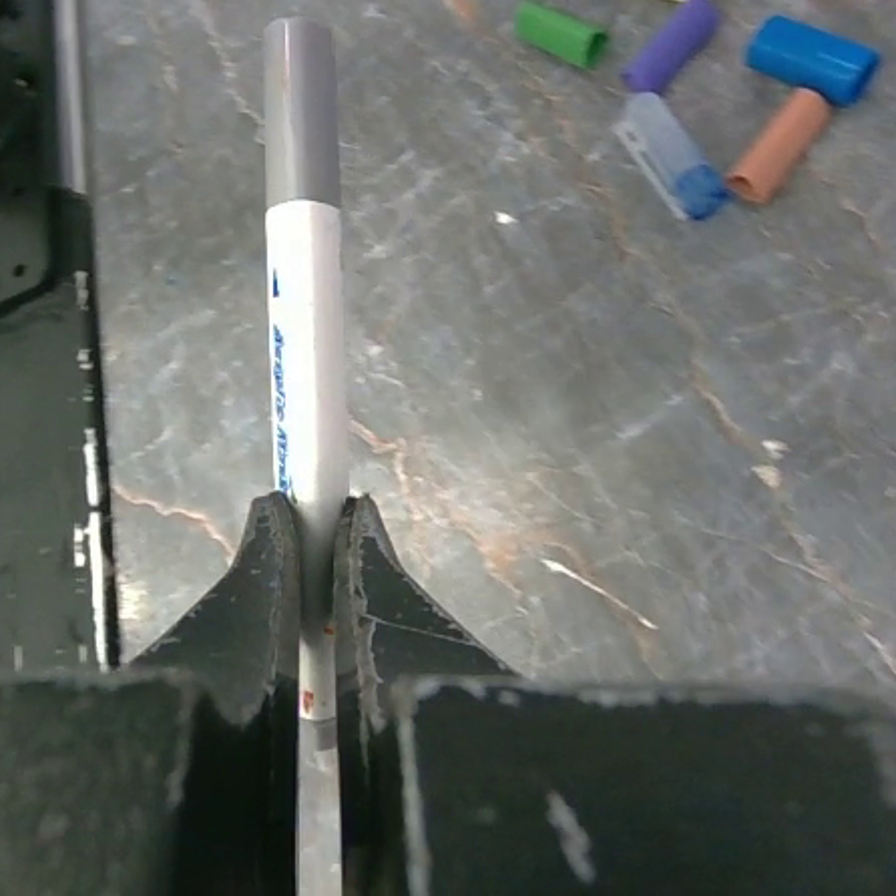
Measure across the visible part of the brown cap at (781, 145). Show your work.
Actual size ≈ 3.4 cm
Opposite edges: (739, 198), (821, 96)
Apparent size = sqrt((821 - 739)^2 + (198 - 96)^2) = 131 px
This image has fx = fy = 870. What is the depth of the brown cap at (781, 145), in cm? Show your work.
Depth = focal length * actual size / apparent size = 870 * 3.4 / 131 = 22.6 cm
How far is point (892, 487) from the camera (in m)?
0.210
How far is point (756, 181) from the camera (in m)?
0.236
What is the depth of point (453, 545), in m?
0.255
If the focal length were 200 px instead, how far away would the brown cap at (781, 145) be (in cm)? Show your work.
Depth = focal length * actual size / apparent size = 200 * 3.4 / 131 = 5.2 cm
